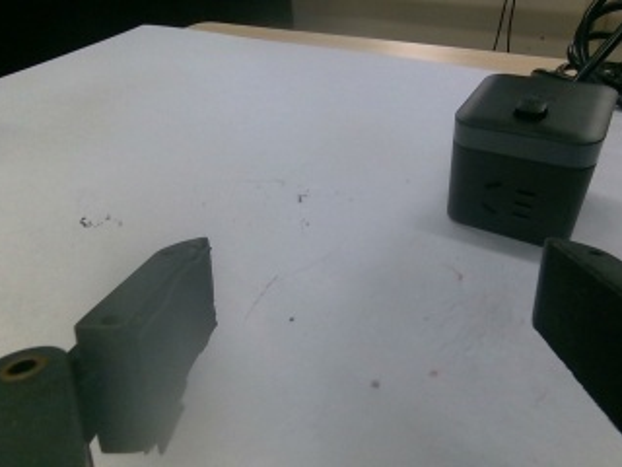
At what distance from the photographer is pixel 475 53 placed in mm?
436

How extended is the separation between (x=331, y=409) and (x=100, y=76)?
456 millimetres

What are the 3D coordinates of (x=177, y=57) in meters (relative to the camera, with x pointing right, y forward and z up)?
(-0.148, 0.479, 0.197)

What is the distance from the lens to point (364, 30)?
154.3 centimetres

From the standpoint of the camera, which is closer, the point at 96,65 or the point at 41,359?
the point at 41,359

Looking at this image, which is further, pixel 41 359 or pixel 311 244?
pixel 311 244

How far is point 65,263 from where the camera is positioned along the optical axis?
0.757 feet

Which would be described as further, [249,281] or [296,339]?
[249,281]

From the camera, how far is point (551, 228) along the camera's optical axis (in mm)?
182

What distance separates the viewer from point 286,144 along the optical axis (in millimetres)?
298

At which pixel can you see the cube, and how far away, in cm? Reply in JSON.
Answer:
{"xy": [527, 160], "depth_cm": 16.9}

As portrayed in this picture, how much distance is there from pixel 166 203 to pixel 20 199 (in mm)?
107

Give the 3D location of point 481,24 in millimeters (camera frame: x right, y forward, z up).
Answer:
(544, 1312, 667)

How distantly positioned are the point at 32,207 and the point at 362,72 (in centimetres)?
27.9

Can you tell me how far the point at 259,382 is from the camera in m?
0.160

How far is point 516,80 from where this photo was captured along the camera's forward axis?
0.199m

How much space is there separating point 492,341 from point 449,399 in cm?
3.0

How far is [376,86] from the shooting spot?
1.157ft
